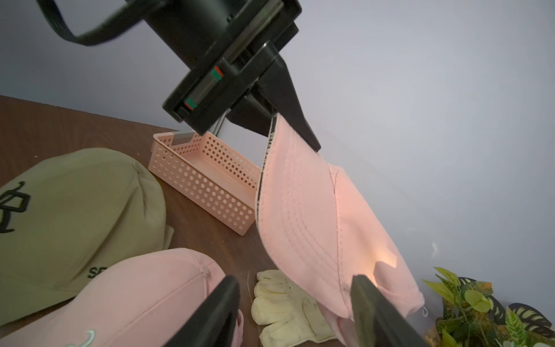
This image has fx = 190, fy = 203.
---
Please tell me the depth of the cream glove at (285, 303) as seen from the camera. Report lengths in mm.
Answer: 394 millimeters
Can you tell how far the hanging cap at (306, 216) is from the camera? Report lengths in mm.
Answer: 139 millimeters
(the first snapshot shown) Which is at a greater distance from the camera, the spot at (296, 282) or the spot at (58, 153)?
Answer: The spot at (58, 153)
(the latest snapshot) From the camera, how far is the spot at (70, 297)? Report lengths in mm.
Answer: 222 millimeters
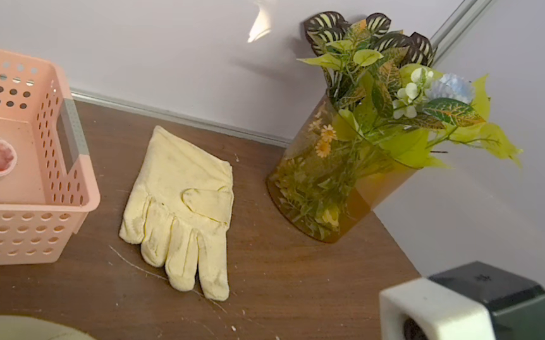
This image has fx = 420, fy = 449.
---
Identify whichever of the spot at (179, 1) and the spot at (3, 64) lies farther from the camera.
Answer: The spot at (179, 1)
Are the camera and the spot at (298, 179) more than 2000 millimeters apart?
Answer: No
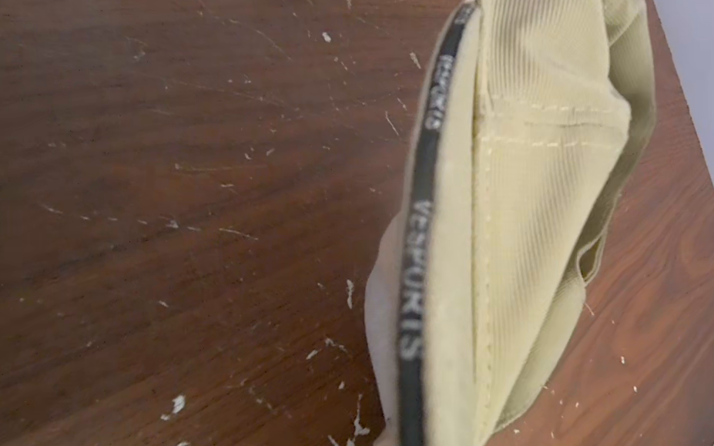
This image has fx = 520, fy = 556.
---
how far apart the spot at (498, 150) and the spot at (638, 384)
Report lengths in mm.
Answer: 343 millimeters
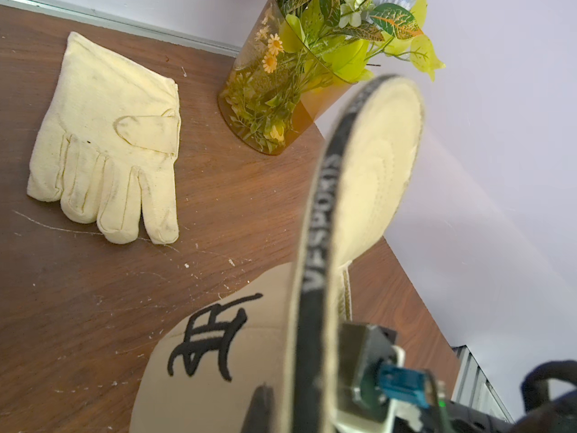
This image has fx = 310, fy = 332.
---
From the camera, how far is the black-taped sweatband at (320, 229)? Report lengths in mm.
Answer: 57 millimeters
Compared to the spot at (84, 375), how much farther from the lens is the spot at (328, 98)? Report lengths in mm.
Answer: 232 millimeters
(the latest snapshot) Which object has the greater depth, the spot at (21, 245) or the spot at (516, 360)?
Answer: The spot at (516, 360)
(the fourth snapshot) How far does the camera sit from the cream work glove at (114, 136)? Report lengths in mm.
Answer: 324 millimeters
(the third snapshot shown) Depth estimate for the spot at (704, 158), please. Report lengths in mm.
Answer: 529 millimeters
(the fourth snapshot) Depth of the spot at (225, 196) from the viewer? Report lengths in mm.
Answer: 407 millimeters
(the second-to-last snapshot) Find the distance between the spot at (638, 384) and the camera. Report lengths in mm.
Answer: 363 millimeters
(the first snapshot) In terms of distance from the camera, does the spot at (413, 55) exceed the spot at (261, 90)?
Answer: Yes
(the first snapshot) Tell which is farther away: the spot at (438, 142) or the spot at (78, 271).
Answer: The spot at (438, 142)
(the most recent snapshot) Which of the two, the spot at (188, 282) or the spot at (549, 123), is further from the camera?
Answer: The spot at (549, 123)
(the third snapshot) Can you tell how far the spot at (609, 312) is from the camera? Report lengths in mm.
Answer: 362 millimeters
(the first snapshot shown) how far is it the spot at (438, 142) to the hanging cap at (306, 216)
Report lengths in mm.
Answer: 472 millimeters
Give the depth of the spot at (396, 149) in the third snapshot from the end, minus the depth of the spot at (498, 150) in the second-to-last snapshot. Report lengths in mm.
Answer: 498 millimeters
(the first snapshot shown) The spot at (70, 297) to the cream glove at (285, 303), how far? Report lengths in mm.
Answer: 320 millimeters
